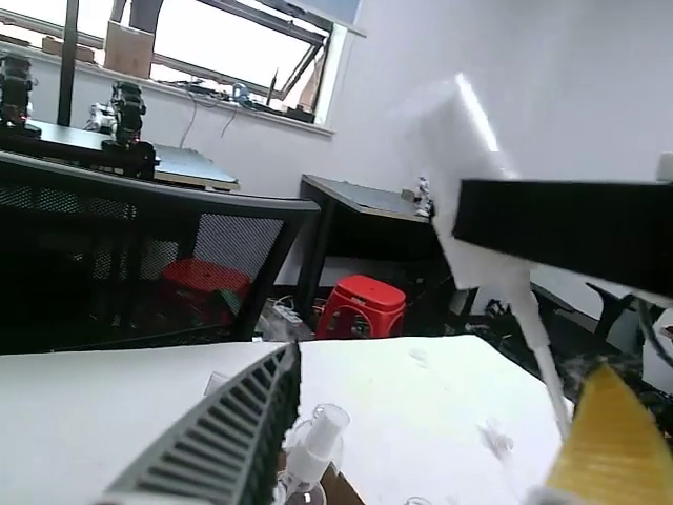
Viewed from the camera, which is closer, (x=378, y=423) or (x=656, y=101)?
(x=378, y=423)

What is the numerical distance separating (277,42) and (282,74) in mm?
132

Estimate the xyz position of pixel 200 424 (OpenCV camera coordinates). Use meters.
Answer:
(-0.026, 0.033, 0.092)

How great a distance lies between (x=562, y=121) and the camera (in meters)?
2.530

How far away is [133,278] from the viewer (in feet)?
2.108

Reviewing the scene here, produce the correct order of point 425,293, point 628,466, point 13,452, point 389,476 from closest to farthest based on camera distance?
point 628,466 < point 13,452 < point 389,476 < point 425,293

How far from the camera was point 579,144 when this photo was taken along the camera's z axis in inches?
96.99

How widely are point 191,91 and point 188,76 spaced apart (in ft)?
0.344

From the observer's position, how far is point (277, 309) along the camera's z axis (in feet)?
7.336

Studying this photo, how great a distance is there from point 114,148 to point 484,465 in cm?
99.7

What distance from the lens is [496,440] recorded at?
1.832ft

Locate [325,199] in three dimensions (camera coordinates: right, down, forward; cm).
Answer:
(-5.4, -25.5, 218.5)

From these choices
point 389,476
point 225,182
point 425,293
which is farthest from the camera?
point 425,293

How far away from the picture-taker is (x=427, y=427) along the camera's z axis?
0.549 metres

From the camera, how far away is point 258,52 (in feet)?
6.879

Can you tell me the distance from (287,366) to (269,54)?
2.230 meters

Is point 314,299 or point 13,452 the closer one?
point 13,452

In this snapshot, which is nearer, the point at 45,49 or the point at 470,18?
the point at 45,49

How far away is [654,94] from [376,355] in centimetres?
226.5

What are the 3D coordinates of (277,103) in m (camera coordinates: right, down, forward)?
(-0.278, -0.697, 2.196)

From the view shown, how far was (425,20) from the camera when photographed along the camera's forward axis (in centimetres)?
236.0

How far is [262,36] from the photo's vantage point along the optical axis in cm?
208.1

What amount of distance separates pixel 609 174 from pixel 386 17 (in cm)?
133.3
